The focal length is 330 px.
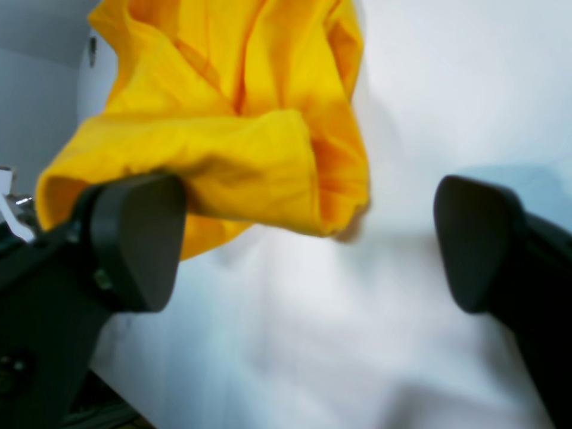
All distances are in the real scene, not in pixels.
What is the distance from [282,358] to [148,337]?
0.231 m

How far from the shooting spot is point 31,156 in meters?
0.928

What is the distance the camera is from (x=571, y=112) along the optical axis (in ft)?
0.312

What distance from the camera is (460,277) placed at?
0.079 meters

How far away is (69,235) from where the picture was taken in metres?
0.065

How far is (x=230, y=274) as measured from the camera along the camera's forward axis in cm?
24.1

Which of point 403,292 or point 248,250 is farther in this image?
point 248,250

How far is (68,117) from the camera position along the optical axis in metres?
0.963

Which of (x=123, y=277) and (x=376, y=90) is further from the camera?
(x=376, y=90)

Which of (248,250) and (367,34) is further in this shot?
(248,250)

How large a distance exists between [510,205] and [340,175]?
87mm

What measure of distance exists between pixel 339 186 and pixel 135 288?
0.312ft

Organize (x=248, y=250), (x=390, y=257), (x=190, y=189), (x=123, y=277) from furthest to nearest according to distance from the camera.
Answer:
(x=248, y=250) > (x=390, y=257) > (x=190, y=189) > (x=123, y=277)

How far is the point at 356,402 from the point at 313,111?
5.40 inches

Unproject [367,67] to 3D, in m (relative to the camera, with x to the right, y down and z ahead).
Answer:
(0.040, -0.073, 0.158)

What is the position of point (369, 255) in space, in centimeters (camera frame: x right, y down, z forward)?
(3.9, 1.9, 15.0)

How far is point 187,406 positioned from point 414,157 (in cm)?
27.0

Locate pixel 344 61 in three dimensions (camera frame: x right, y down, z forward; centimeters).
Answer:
(3.0, -7.7, 16.2)

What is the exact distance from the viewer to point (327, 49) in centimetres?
15.3

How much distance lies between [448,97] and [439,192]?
57 mm

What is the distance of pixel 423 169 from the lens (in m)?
0.132

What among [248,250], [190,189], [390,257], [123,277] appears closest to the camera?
[123,277]

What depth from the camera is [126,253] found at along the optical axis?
0.220ft
